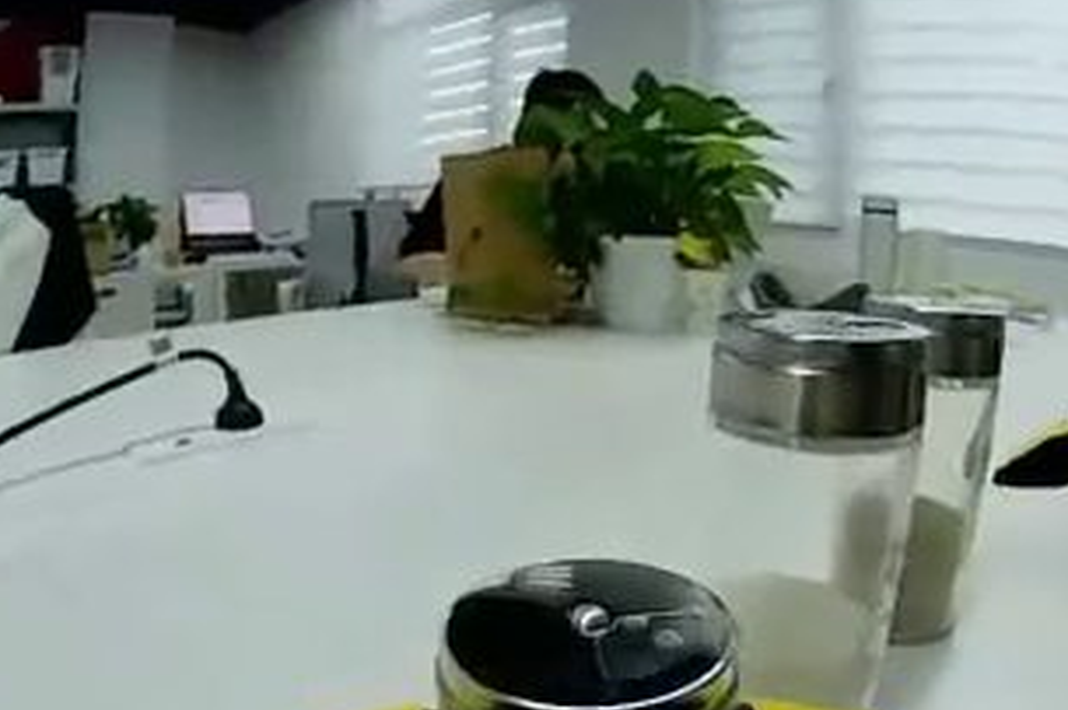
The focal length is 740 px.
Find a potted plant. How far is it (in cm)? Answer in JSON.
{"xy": [660, 176], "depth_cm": 94.6}
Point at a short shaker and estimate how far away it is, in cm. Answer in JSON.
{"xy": [583, 666], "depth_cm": 9.3}
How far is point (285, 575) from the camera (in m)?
0.283
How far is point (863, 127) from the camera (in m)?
2.276
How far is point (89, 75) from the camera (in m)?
3.675
